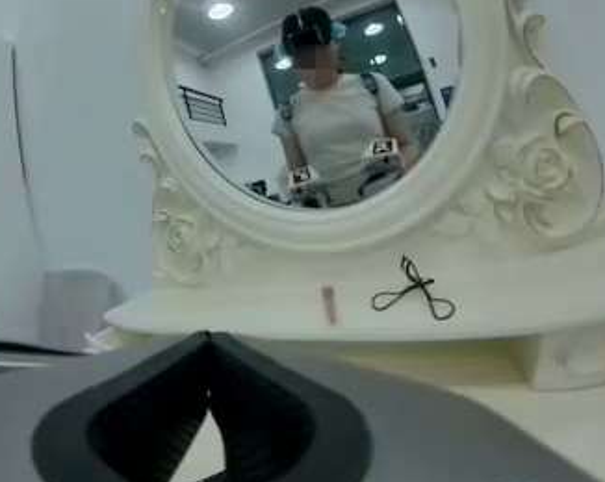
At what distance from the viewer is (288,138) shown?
0.388 metres

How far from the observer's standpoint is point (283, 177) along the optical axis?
1.318 feet

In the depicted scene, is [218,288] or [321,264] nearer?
[321,264]

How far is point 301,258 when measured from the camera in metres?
0.390

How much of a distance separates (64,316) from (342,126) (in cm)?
91.1

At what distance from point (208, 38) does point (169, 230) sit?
1.122 feet

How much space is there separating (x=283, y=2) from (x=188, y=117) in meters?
0.243

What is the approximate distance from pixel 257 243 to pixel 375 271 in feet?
0.534

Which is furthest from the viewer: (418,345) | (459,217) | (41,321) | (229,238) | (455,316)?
(41,321)

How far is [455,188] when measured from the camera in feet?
1.007

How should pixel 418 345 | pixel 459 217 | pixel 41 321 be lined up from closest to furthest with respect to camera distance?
1. pixel 459 217
2. pixel 418 345
3. pixel 41 321

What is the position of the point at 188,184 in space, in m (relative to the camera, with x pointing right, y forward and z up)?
(-0.173, 0.399, 0.085)

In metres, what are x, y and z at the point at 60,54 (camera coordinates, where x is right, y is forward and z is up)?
(-0.673, 0.494, 0.538)

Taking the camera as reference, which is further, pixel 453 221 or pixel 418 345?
pixel 418 345

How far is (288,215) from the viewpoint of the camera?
0.374 meters

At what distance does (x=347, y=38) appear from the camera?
0.332 meters

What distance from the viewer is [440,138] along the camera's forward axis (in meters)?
0.312

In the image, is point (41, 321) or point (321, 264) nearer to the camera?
point (321, 264)

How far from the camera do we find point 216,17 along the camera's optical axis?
36.0 cm

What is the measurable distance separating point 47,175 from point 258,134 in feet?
2.573

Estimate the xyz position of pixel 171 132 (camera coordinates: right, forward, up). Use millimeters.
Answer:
(-204, 391, 173)

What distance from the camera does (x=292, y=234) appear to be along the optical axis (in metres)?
0.372

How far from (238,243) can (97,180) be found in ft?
1.458
